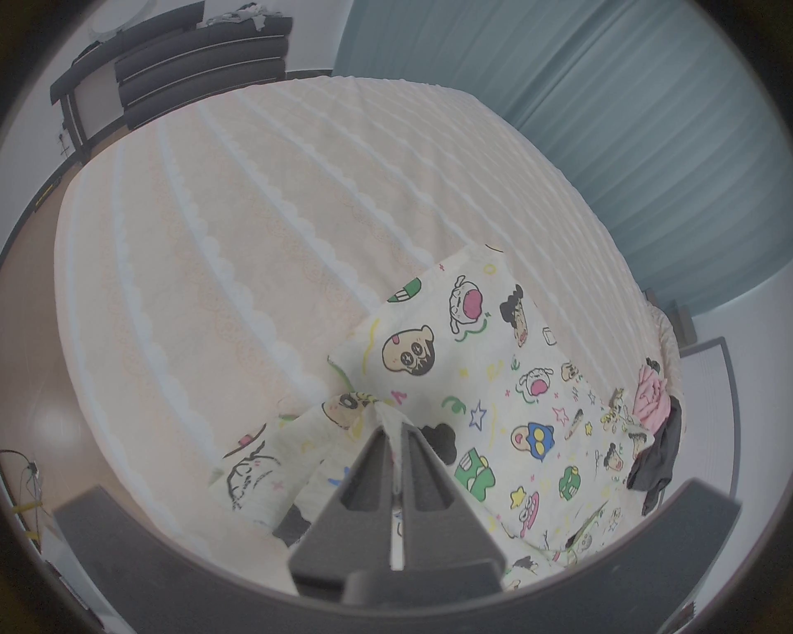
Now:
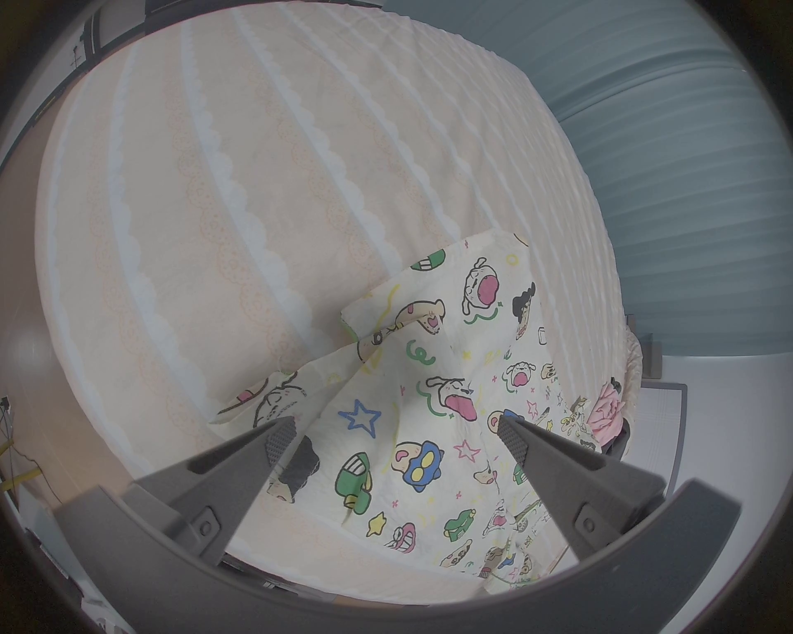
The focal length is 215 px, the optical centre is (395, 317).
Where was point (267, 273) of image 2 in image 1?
[258, 330]
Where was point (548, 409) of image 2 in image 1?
[580, 411]
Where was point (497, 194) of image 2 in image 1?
[466, 214]
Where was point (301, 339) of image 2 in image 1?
[294, 383]
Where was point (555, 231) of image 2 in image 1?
[538, 232]
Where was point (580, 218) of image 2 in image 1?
[562, 212]
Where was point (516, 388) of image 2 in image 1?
[536, 397]
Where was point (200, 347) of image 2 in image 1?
[207, 400]
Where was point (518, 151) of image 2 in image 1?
[479, 169]
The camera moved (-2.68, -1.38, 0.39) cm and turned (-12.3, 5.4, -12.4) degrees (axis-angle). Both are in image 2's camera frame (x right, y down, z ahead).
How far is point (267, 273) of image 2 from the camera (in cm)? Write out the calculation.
Same point in image 1: (258, 330)
Lens distortion: too large to triangulate
Depth: about 11.9 cm
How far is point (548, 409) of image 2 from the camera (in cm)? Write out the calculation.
Same point in image 1: (580, 411)
Lens distortion: too large to triangulate
Depth: about 26.7 cm
